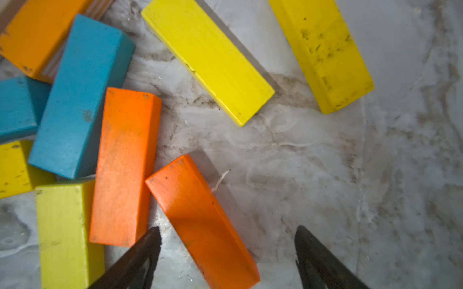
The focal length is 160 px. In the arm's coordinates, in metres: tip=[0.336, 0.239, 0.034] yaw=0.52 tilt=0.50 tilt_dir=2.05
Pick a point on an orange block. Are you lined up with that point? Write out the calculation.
Orange block: pixel (200, 218)
Where the gripper would land: (229, 233)
Gap right in the picture ≈ -0.017 m
Gap up in the picture ≈ 0.009 m
Picture right, in the arm's axes = (cos(yaw), sin(yaw)) = (cos(0.52), sin(0.52)) = (0.868, 0.497)
Picture up, in the arm's axes = (-sin(yaw), cos(yaw)) = (-0.497, 0.868)
Move = gap right × picture right + gap up × picture up = -0.017 × (0.868, 0.497) + 0.009 × (-0.497, 0.868) = (-0.019, -0.001) m
New position = tip + move = (0.336, 0.239) + (-0.019, -0.001) = (0.317, 0.238) m
Length of the move = √((-0.019)² + (-0.001)²) = 0.019 m
Lined up (within 0.02 m)? 0.019 < 0.02, so yes
